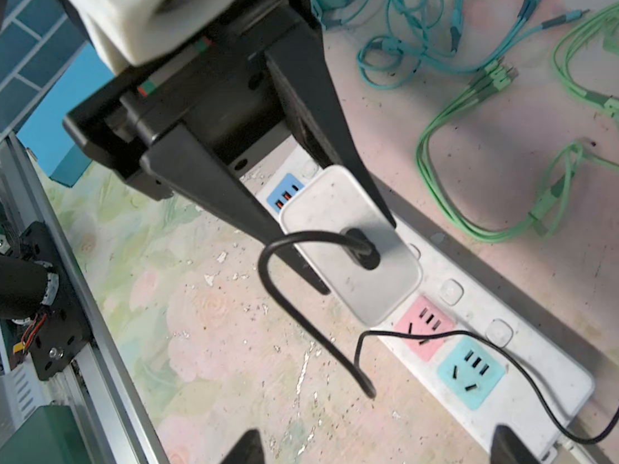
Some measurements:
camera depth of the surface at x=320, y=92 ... 14.2 cm.
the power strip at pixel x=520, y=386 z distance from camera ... 22.5 cm.
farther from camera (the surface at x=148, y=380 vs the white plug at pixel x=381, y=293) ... The surface at x=148, y=380.
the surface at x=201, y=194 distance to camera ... 14.1 cm.
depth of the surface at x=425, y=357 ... 25.8 cm.
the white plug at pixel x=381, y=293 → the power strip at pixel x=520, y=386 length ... 15.8 cm.
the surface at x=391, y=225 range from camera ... 13.7 cm.
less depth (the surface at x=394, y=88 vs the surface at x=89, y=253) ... The surface at x=394, y=88.
